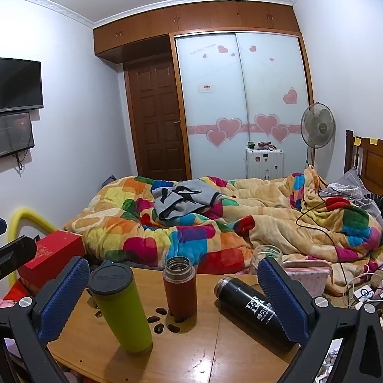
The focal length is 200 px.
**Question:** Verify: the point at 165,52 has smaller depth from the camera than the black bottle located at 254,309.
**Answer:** no

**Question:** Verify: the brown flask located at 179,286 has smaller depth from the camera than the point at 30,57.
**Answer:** yes

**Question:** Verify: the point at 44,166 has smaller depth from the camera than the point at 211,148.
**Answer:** yes

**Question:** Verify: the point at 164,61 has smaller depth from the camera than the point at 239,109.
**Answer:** no

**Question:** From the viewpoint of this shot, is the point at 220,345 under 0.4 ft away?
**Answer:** no

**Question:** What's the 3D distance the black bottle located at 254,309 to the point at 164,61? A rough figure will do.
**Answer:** 10 ft

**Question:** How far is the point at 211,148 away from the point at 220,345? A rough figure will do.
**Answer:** 7 ft

